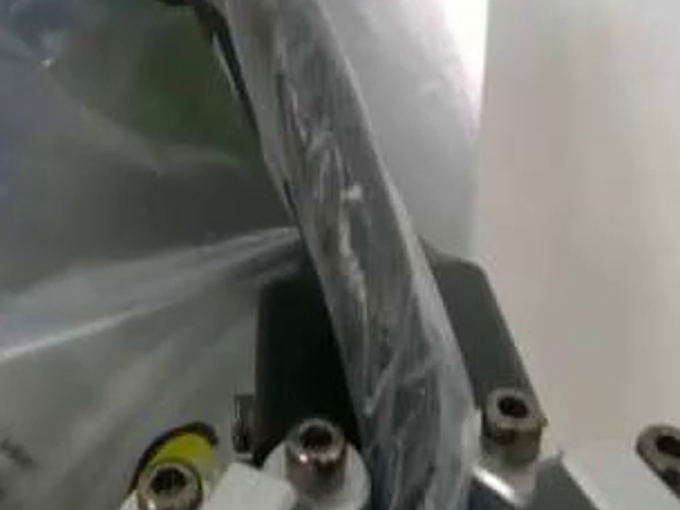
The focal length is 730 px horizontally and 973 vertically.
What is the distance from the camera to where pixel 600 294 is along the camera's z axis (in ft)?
1.530

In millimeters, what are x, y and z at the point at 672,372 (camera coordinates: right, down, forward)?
(213, 57, 487)

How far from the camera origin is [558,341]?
47.3cm

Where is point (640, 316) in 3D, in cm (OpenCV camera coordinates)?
(18.8, 2.9, 47.3)

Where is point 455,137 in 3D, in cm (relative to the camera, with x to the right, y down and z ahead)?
(4.9, -3.8, 32.1)

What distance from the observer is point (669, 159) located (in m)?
0.444

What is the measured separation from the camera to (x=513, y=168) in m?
0.437

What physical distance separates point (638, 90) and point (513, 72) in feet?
0.242

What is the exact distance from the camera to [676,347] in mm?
482

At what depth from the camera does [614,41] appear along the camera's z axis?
16.56 inches

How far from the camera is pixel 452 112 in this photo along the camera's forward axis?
321 mm

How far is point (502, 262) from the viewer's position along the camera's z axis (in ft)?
1.488

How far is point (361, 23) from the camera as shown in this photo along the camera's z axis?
33.1cm
